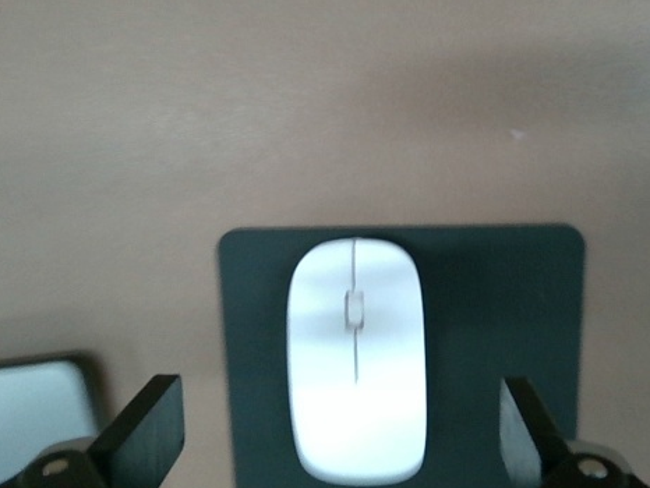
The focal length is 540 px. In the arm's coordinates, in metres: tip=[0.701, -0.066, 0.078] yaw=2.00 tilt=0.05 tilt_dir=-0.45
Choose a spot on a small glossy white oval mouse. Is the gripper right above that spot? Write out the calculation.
Small glossy white oval mouse: at (354, 377)
Going straight down, the gripper lands at: (357, 329)
Offset right in the image ≈ -0.001 m
Offset up in the image ≈ -0.022 m
Image right, in the arm's axes = (cos(yaw), sin(yaw)) = (cos(2.00), sin(2.00)) = (-0.416, 0.909)
Image up, in the arm's axes = (-sin(yaw), cos(yaw)) = (-0.909, -0.416)
Move = offset right * image right + offset up * image up = -0.001 * (-0.416, 0.909) + (-0.022) * (-0.909, -0.416) = (0.020, 0.008) m
Target = tip + move = (0.701, -0.066) + (0.020, 0.008) = (0.721, -0.058) m
Distance to move = sqrt(0.020^2 + 0.008^2) = 0.022 m
Lined up (within 0.02 m)? 0.022 >= 0.02, so no
